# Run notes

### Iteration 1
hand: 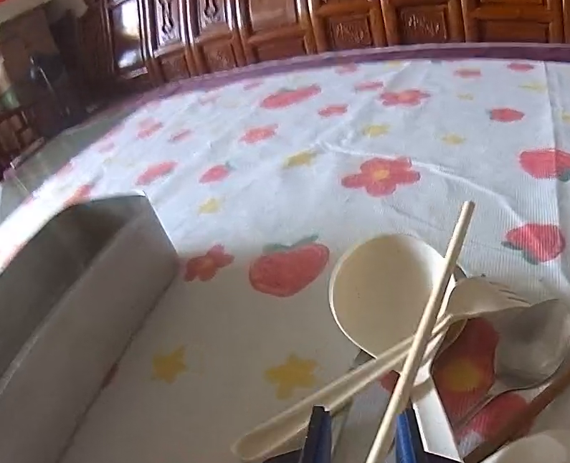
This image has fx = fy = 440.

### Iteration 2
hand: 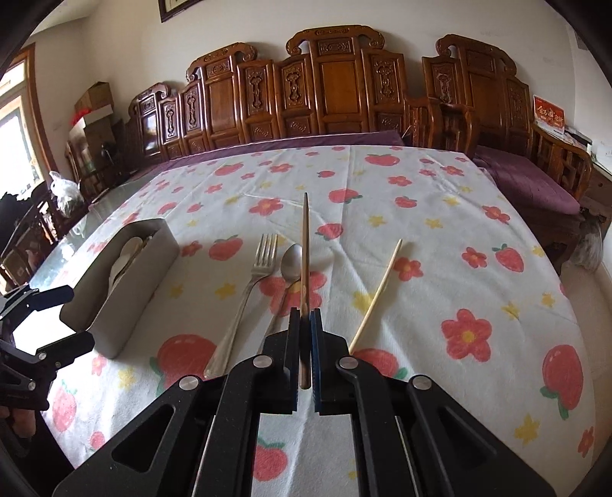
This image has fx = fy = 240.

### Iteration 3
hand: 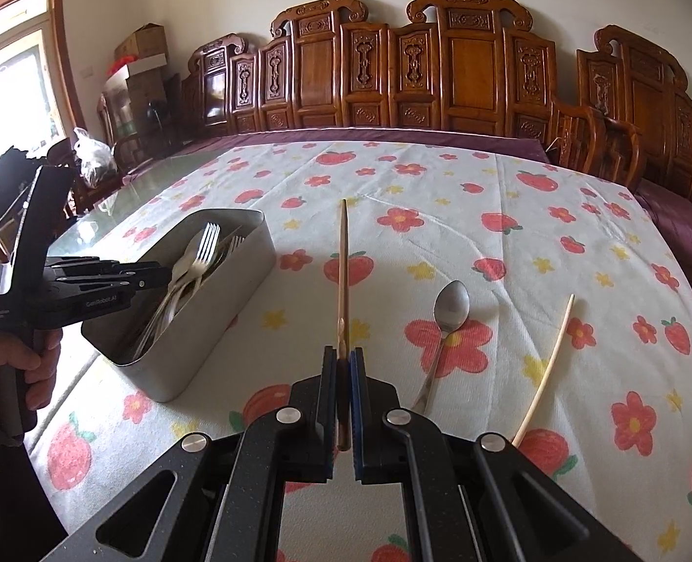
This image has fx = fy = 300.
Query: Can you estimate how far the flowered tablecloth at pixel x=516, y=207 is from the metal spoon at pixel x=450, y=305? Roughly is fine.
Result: approximately 9 in
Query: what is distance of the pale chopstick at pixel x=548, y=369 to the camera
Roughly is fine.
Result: approximately 7 in
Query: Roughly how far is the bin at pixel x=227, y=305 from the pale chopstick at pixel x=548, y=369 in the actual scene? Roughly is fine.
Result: approximately 11 in
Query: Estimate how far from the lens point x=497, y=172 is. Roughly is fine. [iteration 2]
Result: approximately 22 in
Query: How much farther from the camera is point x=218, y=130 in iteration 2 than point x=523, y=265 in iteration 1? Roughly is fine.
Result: 41 in
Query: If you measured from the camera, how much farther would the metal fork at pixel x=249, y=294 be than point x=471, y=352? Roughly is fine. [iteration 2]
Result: approximately 3 in
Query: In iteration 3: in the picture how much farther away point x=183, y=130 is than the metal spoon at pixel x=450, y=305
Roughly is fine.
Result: approximately 55 in
